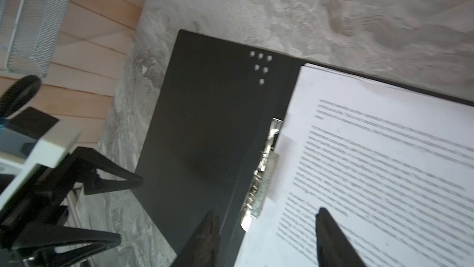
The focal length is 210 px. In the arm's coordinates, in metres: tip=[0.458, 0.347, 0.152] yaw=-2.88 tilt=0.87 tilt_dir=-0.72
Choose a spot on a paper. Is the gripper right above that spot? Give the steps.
Paper: pixel (440, 181)
Spot straight below the gripper: (335, 183)
Gap right in the picture ≈ 0.081 m
Gap up in the picture ≈ 0.006 m
Picture right, in the arm's axes = (cos(yaw), sin(yaw)) = (cos(-2.88), sin(-2.88)) = (-0.966, -0.259)
Picture up, in the arm's axes = (-sin(yaw), cos(yaw)) = (0.259, -0.966)
Move = gap right × picture right + gap up × picture up = 0.081 × (-0.966, -0.259) + 0.006 × (0.259, -0.966) = (-0.077, -0.027) m
New position = tip + move = (0.458, 0.347) + (-0.077, -0.027) = (0.381, 0.320) m
Distance to move = √((-0.077)² + (-0.027)²) = 0.082 m
Lined up (within 0.02 m)? 0.082 ≥ 0.02, so no
